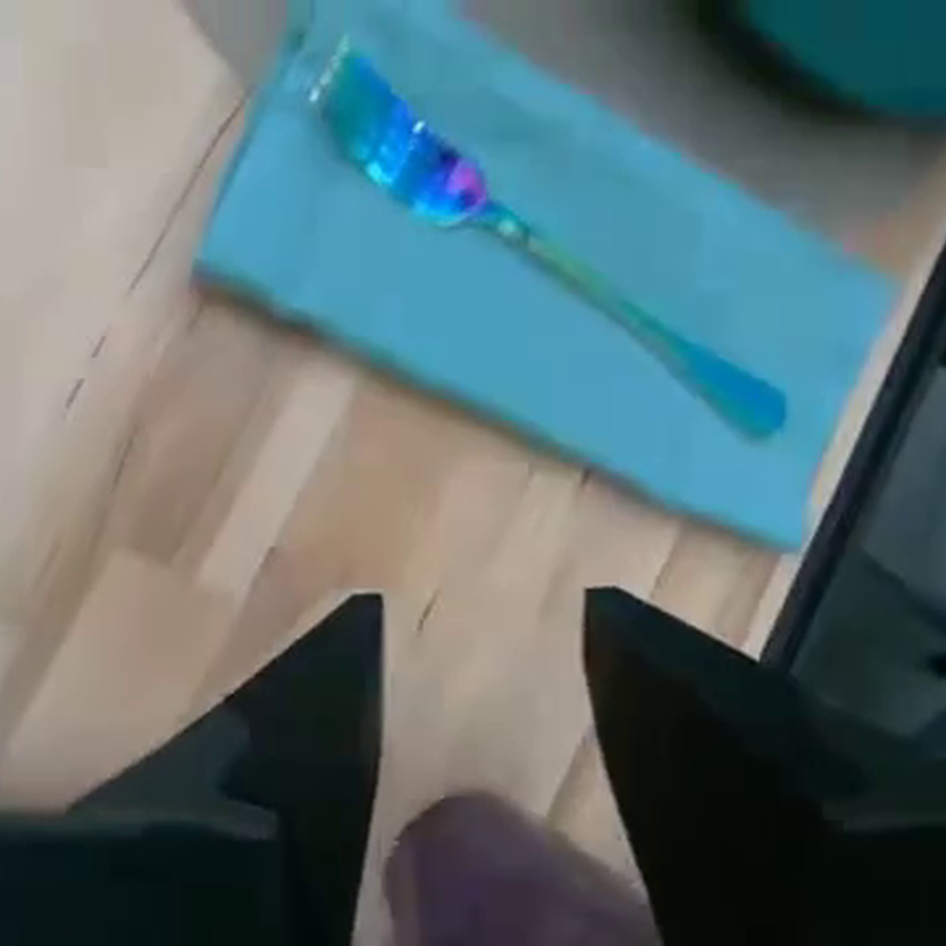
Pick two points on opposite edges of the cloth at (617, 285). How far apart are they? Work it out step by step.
True size ≈ 23.9 cm
Opposite edges: (252, 106), (844, 396)
Apparent size = sqrt((844 - 252)^2 + (396 - 106)^2) = 659 px
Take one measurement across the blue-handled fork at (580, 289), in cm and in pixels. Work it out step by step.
True size ≈ 20.1 cm
Opposite edges: (319, 77), (764, 438)
Apparent size = sqrt((764 - 319)^2 + (438 - 77)^2) = 573 px
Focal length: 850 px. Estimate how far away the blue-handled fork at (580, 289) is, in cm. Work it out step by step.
Depth = focal length * true size / apparent size = 850 * 20.1 / 573 = 29.8 cm
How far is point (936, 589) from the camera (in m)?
1.21
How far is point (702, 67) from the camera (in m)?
0.32
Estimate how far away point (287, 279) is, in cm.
26.3
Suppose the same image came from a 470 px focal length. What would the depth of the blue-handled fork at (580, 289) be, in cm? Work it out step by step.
Depth = focal length * true size / apparent size = 470 * 20.1 / 573 = 16.5 cm
